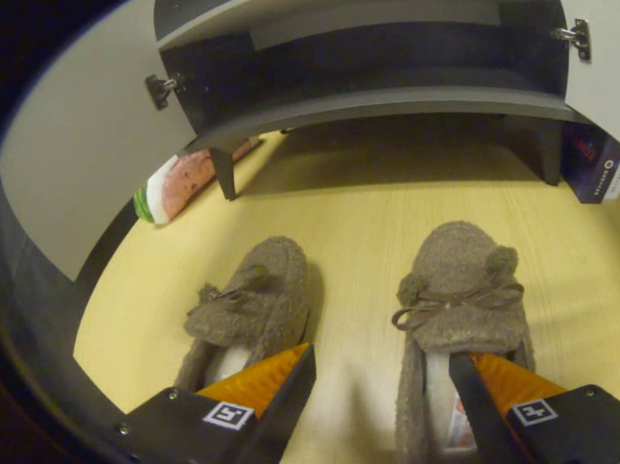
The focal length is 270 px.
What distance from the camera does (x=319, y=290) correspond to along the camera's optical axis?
0.239m

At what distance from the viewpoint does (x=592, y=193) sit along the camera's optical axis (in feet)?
0.561

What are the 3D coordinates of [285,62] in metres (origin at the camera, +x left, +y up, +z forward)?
(0.080, 0.398, 0.457)

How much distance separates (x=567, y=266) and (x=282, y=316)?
252 mm

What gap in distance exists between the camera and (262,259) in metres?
0.216

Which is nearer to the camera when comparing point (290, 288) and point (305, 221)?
point (290, 288)

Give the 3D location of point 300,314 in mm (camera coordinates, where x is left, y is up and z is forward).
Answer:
(10, -71, 196)

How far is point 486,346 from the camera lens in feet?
0.338

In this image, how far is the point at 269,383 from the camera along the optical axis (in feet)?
0.339

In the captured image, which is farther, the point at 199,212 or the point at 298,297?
the point at 199,212

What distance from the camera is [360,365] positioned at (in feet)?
0.582

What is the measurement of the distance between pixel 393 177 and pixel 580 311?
0.894 ft

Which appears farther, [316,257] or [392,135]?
[392,135]

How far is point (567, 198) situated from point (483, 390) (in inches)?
11.37

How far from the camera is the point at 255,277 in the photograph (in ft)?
0.593

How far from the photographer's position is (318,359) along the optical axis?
193 millimetres

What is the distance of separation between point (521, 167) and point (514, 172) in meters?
0.020

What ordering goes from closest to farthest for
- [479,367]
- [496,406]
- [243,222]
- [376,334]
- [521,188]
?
[496,406] < [479,367] < [376,334] < [521,188] < [243,222]

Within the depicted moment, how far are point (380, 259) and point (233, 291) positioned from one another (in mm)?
135

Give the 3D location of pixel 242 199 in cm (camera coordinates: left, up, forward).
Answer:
(10.5, 5.5, 39.8)

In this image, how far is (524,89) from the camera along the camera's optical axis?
19.4 cm

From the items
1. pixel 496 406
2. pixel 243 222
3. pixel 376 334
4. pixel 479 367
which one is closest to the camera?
pixel 496 406

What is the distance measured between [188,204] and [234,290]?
1.132 feet
